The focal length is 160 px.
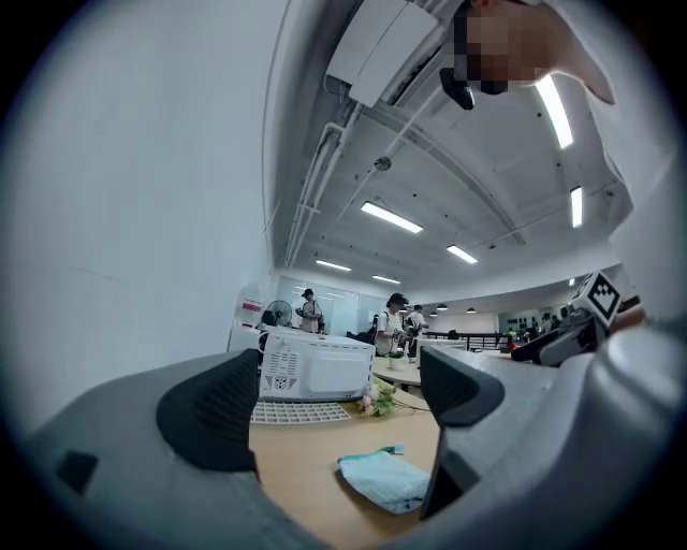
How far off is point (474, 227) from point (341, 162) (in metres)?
3.589

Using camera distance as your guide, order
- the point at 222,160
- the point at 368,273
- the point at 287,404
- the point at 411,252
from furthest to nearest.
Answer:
the point at 368,273 > the point at 411,252 > the point at 222,160 > the point at 287,404

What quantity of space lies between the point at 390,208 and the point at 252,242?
305.5 centimetres

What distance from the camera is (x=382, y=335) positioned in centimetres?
191.8

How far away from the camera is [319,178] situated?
7.024 ft

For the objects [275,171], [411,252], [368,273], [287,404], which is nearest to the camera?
[287,404]

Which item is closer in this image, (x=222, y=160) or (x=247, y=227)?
(x=222, y=160)

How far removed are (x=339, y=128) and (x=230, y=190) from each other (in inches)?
49.23

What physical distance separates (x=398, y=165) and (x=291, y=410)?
327.2 centimetres

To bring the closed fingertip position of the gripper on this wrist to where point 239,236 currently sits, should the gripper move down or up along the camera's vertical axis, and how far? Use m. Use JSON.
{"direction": "up", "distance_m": 0.323}

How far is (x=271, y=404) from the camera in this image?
45.0 centimetres

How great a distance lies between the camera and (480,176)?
2.022 m

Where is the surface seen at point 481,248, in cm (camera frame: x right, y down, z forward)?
(425.1, -65.9, 409.5)

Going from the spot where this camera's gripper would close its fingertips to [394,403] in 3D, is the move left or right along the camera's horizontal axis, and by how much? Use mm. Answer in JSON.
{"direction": "right", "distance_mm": 218}

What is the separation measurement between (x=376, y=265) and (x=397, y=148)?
4.401 m

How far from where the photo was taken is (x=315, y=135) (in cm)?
205.3

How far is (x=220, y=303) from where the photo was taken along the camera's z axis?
105.5 cm

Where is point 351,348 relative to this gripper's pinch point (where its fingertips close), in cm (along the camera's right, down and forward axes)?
(2.4, 27.4, 52.3)

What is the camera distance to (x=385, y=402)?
51.3 cm

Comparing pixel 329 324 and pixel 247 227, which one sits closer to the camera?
pixel 247 227

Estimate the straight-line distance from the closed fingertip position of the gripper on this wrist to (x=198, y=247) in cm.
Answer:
85.8

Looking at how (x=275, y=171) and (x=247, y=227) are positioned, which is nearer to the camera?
(x=247, y=227)

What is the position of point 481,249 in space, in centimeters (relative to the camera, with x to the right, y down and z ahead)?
(430.2, -63.3, 414.6)

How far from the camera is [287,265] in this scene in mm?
5213

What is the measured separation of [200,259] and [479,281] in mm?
6089

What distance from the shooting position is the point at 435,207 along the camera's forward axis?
126.95 inches

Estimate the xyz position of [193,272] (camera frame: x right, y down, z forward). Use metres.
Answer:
(-0.712, 0.011, 0.606)
